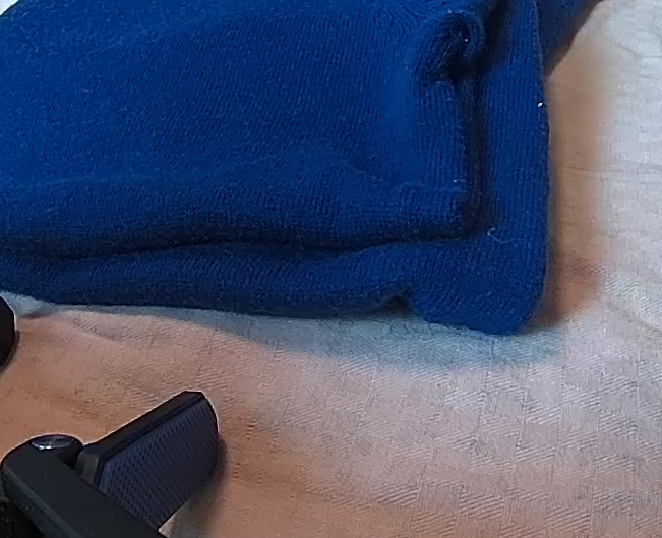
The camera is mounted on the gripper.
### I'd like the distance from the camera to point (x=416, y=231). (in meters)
Roughly 0.163 meters.

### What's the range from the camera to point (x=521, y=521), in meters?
Somewhere near 0.131 meters.

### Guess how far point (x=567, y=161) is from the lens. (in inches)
Its depth is about 8.2 inches.

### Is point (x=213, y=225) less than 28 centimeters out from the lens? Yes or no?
Yes

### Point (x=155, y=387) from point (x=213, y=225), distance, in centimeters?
The distance is about 3.9 centimeters.

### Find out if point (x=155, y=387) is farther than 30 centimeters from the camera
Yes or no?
No

